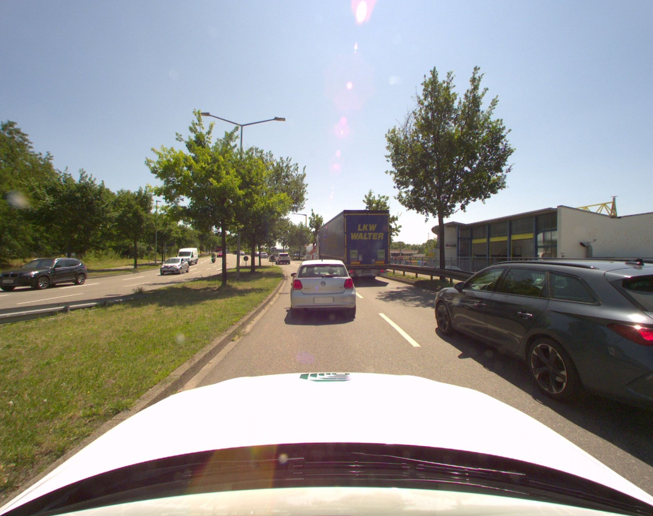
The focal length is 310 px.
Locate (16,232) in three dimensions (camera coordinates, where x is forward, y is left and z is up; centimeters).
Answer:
(2583, 2657, 213)

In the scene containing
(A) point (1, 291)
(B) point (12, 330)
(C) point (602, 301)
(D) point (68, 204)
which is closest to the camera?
(C) point (602, 301)

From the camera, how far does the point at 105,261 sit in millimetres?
43947

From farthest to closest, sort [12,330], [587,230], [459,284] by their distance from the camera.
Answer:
[587,230]
[12,330]
[459,284]

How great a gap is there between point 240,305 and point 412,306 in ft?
16.2

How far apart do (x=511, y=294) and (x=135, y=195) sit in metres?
37.3

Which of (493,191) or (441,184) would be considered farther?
(441,184)

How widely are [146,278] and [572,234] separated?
111ft

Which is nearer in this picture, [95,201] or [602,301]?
[602,301]

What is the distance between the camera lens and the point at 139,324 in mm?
6524

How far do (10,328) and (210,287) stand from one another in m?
8.41

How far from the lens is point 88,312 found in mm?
8038

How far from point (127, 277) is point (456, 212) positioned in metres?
26.0

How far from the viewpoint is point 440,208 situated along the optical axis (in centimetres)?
1410

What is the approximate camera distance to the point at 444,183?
50.9ft

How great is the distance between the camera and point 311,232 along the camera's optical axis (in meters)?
50.6

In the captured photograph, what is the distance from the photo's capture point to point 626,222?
2584cm

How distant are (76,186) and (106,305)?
1875 cm

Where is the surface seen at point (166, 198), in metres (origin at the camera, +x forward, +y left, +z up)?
(12.65, 6.67, 2.44)

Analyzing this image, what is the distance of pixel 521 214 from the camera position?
2825cm

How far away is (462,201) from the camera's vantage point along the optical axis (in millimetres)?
14435

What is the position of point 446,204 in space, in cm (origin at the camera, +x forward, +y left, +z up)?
(1413, -546, 242)
